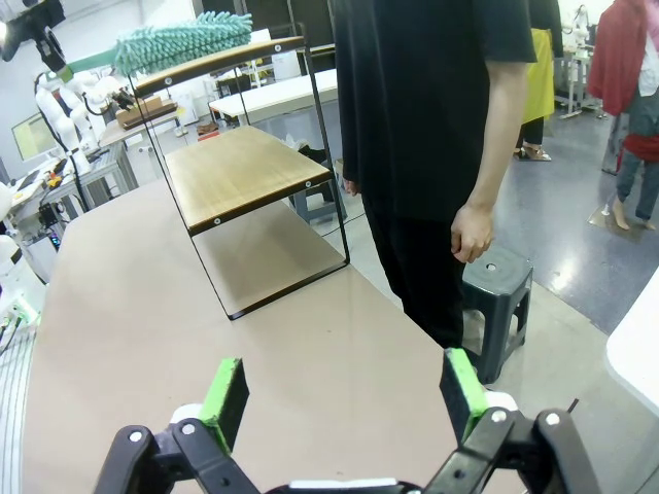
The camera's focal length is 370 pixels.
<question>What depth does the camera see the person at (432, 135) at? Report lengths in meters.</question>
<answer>0.60 m</answer>
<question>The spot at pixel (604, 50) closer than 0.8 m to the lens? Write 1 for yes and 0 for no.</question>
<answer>0</answer>
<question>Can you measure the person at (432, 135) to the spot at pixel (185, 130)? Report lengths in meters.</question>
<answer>5.80 m</answer>
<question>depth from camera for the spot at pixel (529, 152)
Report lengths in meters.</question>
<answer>2.60 m</answer>
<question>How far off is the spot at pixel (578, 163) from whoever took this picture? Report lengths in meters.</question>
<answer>2.41 m</answer>
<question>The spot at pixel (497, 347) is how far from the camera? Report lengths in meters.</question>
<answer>1.14 m</answer>
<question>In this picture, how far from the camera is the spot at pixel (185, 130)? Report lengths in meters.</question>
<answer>5.49 m</answer>
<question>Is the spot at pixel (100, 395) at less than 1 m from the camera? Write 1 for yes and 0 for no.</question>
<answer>1</answer>
